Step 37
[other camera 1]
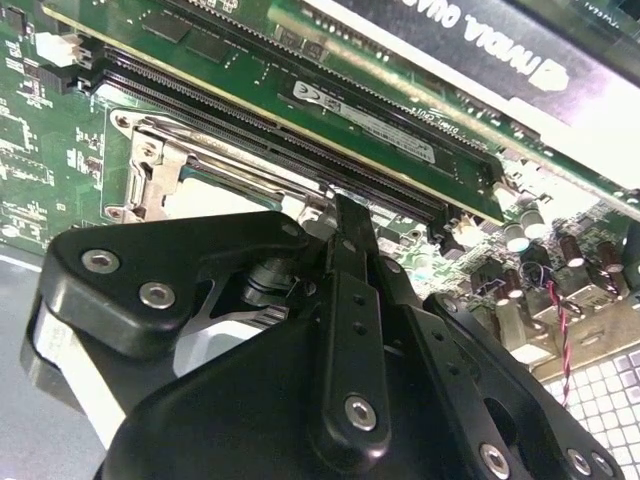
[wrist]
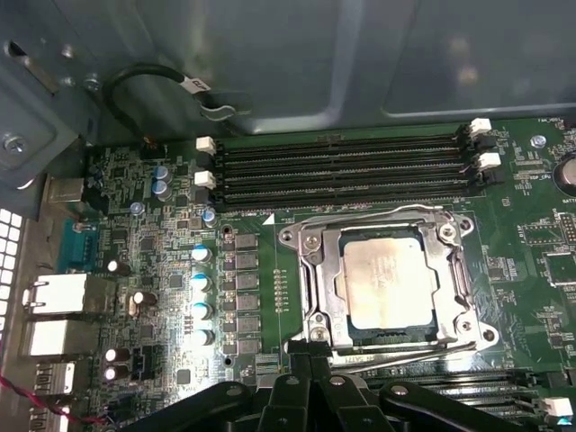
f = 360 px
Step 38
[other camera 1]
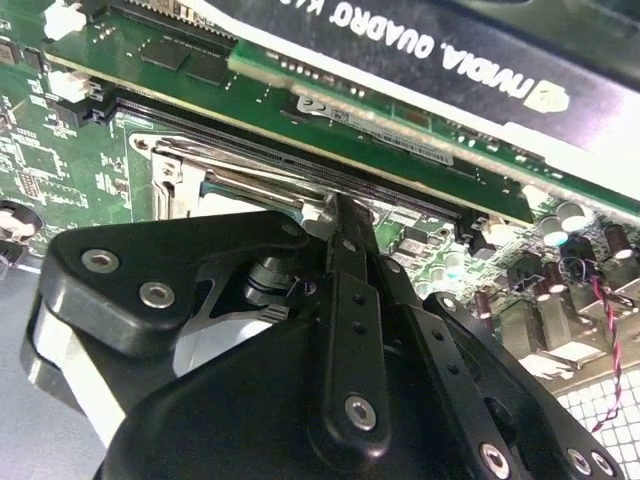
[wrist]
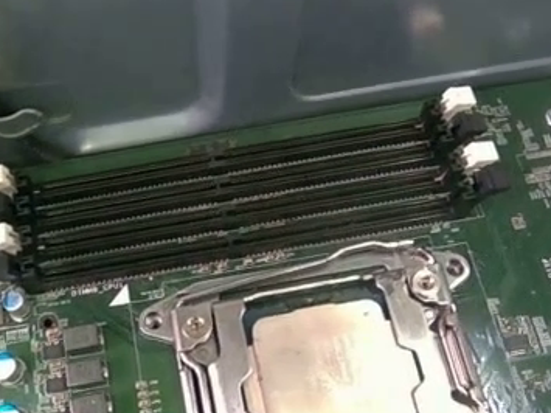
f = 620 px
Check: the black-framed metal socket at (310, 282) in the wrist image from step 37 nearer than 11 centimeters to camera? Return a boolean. false
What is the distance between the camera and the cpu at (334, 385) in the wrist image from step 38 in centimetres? 17.2
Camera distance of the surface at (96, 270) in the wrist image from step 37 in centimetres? 18.9
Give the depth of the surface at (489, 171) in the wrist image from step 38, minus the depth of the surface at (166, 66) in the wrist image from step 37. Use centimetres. 3.6
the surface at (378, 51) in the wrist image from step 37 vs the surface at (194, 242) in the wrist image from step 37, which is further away surface at (194, 242) in the wrist image from step 37
